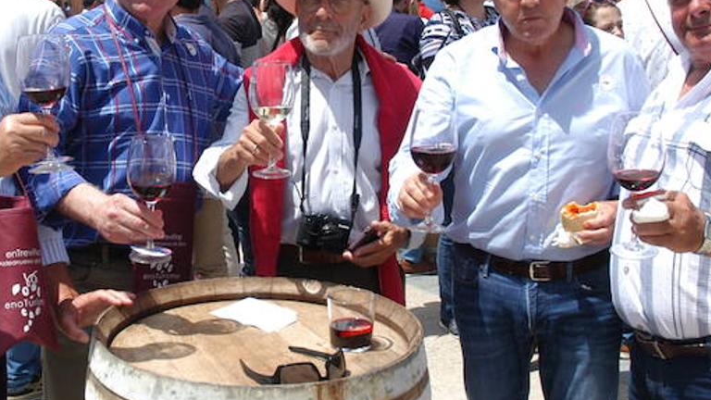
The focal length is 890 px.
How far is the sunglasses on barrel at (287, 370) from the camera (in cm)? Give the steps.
Endpoints: (241, 370), (346, 360)
Real size ≈ 22.8 cm
Apparent size = √((346 - 241)² + (370 - 360)²) = 105 px
Distance = focal length · real size / apparent size = 890 · 22.8 / 105 = 193.3 cm
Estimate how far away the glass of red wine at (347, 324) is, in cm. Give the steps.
Endpoints: (350, 288), (350, 351)
Real size ≈ 15.5 cm
Apparent size = 351 - 288 = 63 px
Distance = focal length · real size / apparent size = 890 · 15.5 / 63 = 219.0 cm
